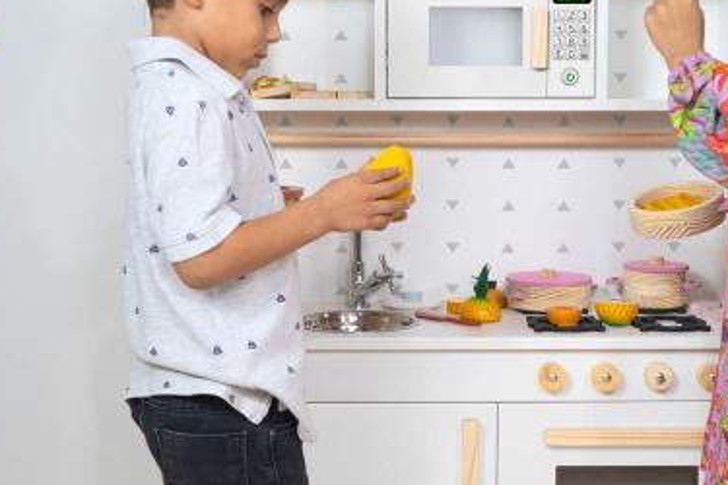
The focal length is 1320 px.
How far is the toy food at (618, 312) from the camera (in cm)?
219.9
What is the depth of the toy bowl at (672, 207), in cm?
212.1
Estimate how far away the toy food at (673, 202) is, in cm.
227.5
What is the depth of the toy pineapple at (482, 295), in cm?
223.2
